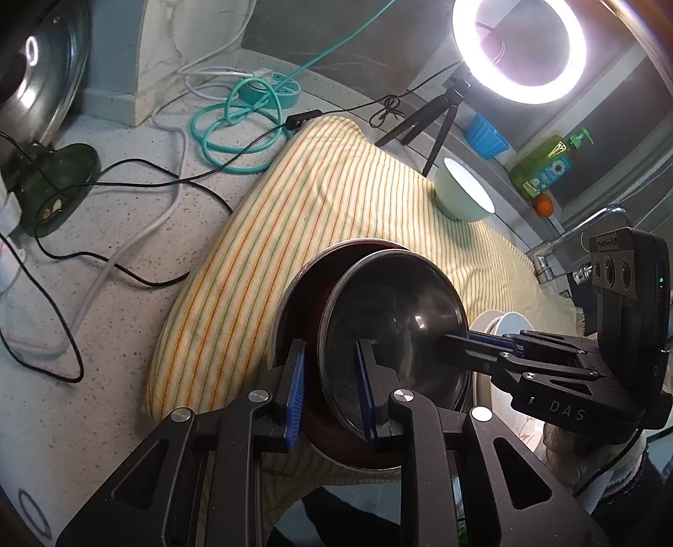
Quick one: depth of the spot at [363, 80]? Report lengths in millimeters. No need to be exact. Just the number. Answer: 374
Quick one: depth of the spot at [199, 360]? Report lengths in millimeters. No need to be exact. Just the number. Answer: 146
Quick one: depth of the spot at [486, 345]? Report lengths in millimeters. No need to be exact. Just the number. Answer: 129
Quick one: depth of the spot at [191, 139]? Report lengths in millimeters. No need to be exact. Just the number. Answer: 248
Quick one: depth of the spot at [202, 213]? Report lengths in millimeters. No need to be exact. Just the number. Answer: 219
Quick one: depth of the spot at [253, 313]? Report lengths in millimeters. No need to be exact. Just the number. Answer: 176
